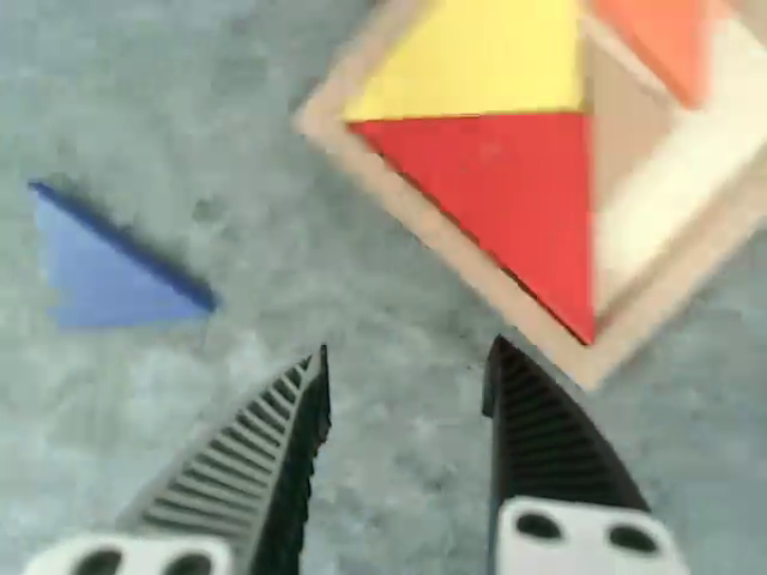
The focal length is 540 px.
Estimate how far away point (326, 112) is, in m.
0.16
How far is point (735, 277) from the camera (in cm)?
17.3
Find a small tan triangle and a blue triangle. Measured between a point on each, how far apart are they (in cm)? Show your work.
Small tan triangle: pixel (632, 114), depth ≈ 15.9 cm
Blue triangle: pixel (110, 284), depth ≈ 16.7 cm
Difference across the image ≈ 16.4 cm
Depth difference = 16.7 − 15.9 = 0.8 cm
Total distance = √(difference across the image² + depth difference²) = √(16.4² + 0.8²) = 16.4 cm
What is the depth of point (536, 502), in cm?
7.7
